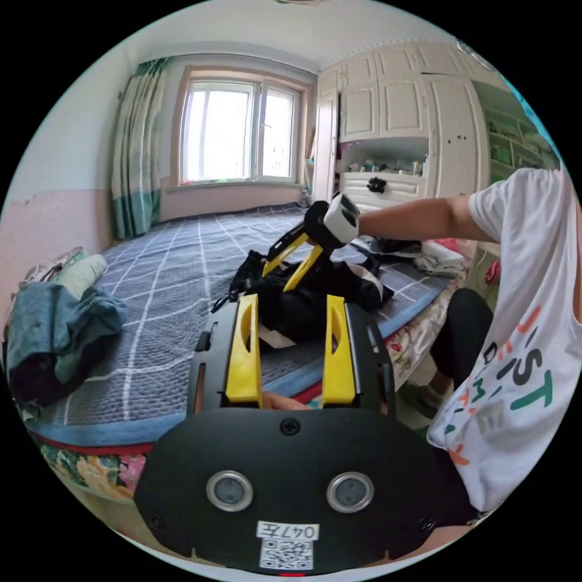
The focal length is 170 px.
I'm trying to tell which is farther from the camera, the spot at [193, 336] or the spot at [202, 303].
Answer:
Probably the spot at [202, 303].
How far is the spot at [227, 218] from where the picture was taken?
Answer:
Roughly 1621 millimeters from the viewpoint.
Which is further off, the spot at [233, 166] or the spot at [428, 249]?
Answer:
The spot at [233, 166] is more distant.
